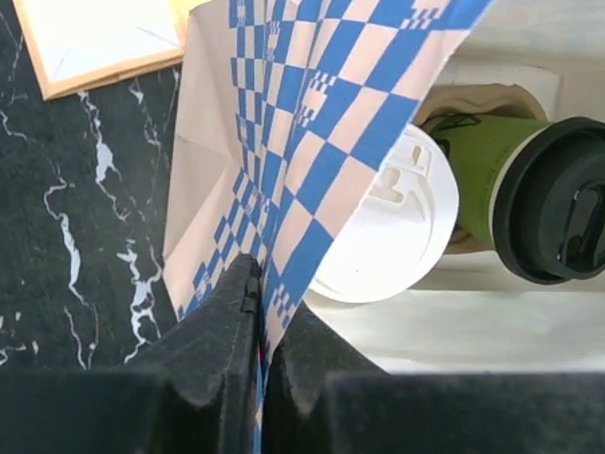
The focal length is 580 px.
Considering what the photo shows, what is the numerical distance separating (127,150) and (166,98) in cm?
4.7

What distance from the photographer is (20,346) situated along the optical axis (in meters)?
0.378

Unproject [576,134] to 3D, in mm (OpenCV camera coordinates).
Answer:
(131, -45, 284)

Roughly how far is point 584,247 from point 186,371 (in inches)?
10.41

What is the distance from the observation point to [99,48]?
1.302ft

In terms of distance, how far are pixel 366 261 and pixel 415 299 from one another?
0.092m

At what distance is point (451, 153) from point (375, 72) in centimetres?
23.6

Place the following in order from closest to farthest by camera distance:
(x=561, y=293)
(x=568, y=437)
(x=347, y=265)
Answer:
(x=568, y=437) < (x=347, y=265) < (x=561, y=293)

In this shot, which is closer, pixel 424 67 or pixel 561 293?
pixel 424 67

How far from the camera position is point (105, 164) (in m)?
0.399

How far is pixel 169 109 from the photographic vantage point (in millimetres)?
411

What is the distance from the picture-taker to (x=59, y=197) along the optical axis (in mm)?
391

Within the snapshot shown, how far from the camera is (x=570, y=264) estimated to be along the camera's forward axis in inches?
11.56

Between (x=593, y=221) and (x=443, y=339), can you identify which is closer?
(x=593, y=221)

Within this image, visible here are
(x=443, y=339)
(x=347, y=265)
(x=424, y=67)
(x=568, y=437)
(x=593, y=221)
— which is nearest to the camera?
(x=568, y=437)

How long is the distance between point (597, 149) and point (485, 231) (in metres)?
0.064

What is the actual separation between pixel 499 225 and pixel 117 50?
0.281 metres

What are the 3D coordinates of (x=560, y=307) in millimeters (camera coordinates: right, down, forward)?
(154, 48, 358)

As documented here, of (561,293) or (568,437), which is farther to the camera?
(561,293)

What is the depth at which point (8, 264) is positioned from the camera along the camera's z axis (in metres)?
0.380

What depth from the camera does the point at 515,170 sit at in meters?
0.285

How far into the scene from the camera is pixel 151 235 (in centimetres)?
40.1

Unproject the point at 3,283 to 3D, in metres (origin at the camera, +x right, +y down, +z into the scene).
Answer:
(-0.202, 0.038, 0.378)
